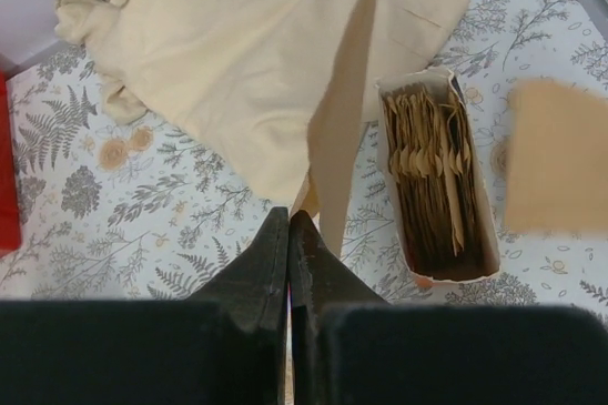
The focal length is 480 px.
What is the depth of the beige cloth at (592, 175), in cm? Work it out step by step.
Real size ~ 11.3 cm
Edges: (592, 94), (592, 230)
Size in the image = 230 - 94 = 136 px
Distance = focal length * real size / size in the image = 480 * 11.3 / 136 = 39.9 cm
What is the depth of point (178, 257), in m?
0.495
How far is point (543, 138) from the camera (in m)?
0.397
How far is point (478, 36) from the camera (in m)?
0.449
